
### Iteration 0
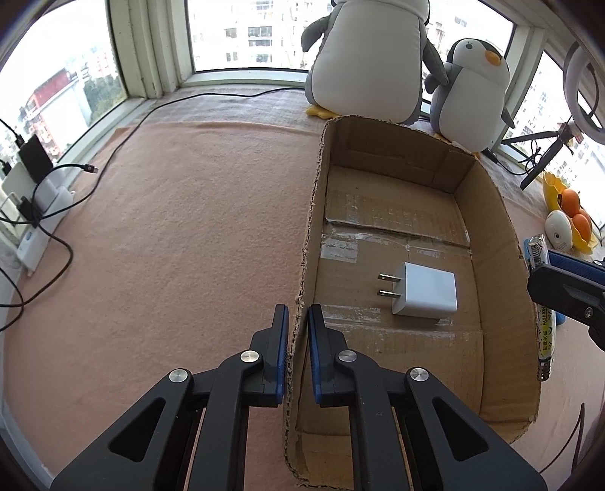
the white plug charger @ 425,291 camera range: 142 mm
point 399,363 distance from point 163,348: 168 mm

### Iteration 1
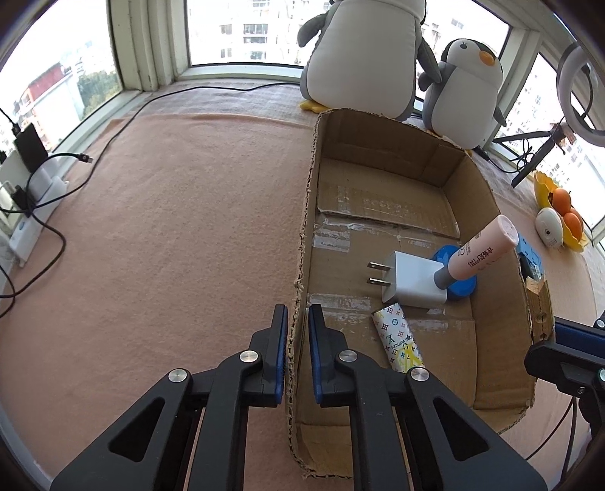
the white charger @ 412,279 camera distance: 147 mm
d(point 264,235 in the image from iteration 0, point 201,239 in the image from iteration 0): 54 mm
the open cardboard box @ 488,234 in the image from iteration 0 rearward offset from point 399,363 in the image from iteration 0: 28 mm
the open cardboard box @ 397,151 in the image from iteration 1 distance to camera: 215 mm
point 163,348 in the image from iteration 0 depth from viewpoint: 137 mm
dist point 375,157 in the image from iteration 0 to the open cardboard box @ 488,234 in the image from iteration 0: 137 mm
